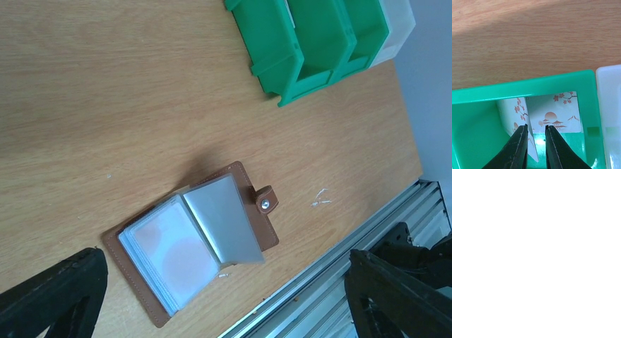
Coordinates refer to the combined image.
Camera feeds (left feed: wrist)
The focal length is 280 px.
Left or right: which way must the jaws travel to line up with the red blot at pixel (170, 253)? Tell me briefly.

Left!

how much do we shift the wrist sideways to center the fingers on the grey leaf at pixel (221, 221)
Answer in centimeters. Tell me briefly.

Approximately 0.5 centimetres to the left.

What's the depth of the grey leaf at pixel (221, 221) in this frame (centimeters)? Tell me briefly.

Roughly 27.9 centimetres.

